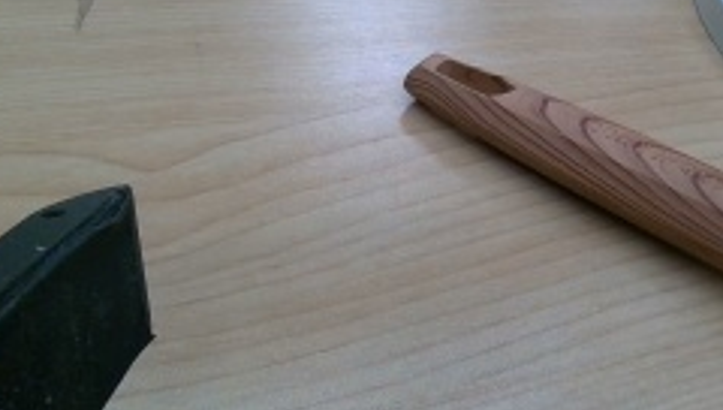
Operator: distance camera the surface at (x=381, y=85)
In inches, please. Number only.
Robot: 7.5
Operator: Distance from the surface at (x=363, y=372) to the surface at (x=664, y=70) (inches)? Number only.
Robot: 5.7
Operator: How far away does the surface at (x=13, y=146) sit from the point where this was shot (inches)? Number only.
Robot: 6.6
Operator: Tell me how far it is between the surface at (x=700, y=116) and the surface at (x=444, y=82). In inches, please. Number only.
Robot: 3.2
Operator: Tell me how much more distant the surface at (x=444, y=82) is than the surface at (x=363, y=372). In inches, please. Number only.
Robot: 1.8
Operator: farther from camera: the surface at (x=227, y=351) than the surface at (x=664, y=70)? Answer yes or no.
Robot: no
